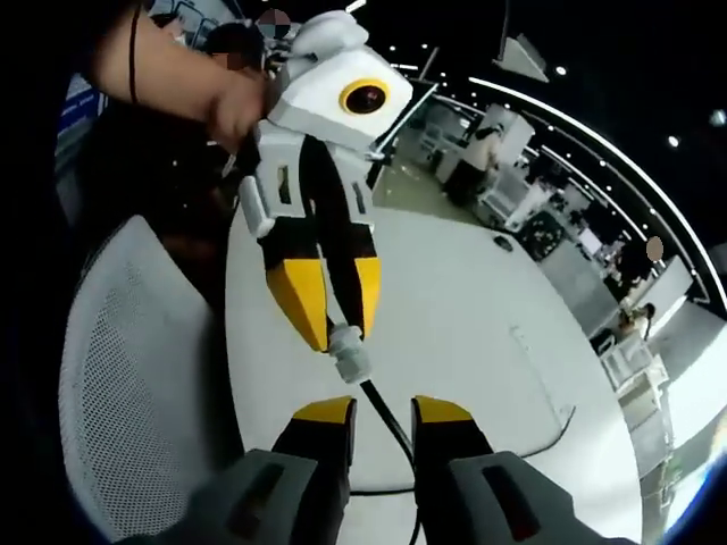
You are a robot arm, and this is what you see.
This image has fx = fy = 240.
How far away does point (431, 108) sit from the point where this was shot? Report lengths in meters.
4.079 meters
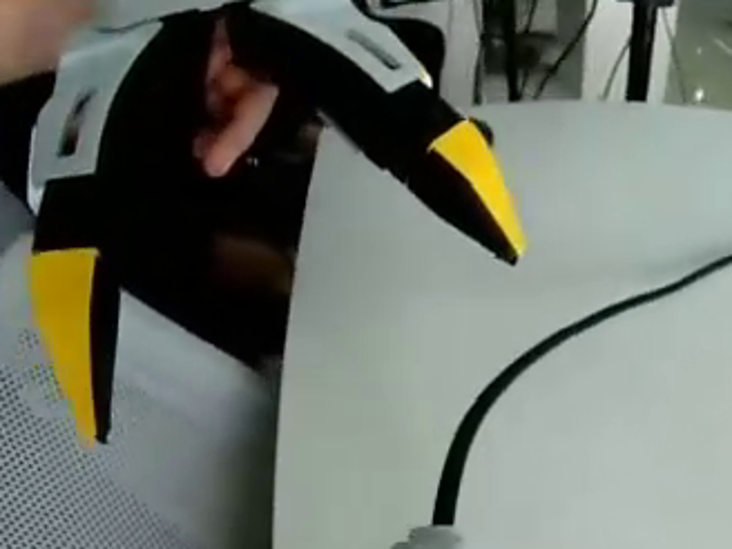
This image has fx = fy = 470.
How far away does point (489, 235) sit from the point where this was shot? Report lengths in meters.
0.153 meters
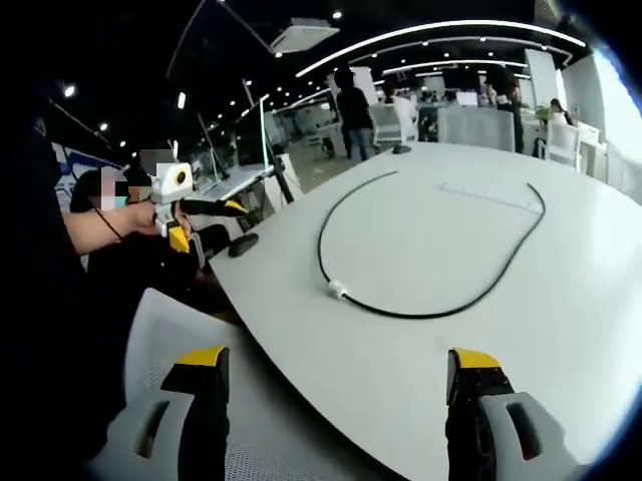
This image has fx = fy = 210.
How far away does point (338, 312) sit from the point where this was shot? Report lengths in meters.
0.312 meters
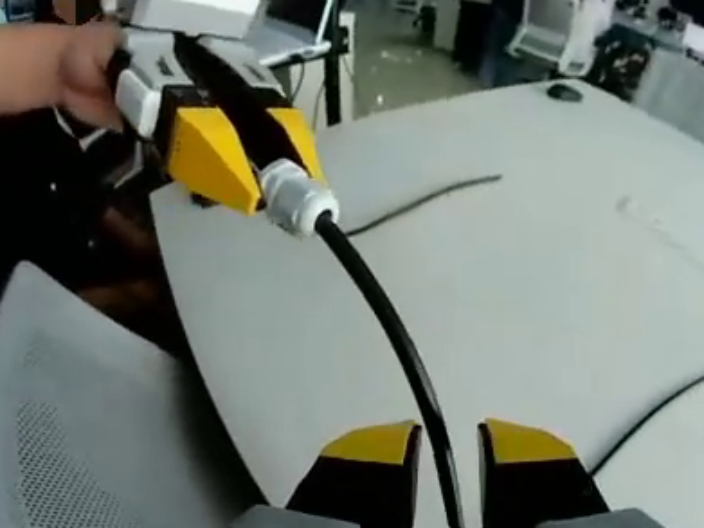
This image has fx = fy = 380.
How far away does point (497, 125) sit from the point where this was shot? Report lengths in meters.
0.657 meters
